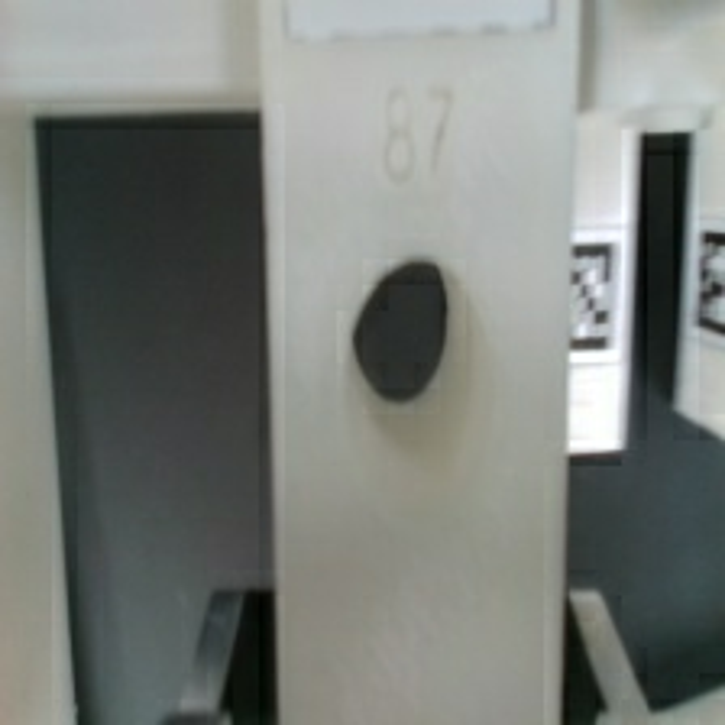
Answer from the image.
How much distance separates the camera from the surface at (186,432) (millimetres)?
202mm
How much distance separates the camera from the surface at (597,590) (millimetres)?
211mm
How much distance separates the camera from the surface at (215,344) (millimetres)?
196mm
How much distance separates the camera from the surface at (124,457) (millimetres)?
203mm
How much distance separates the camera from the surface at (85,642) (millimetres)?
212mm
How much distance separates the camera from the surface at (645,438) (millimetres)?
203mm
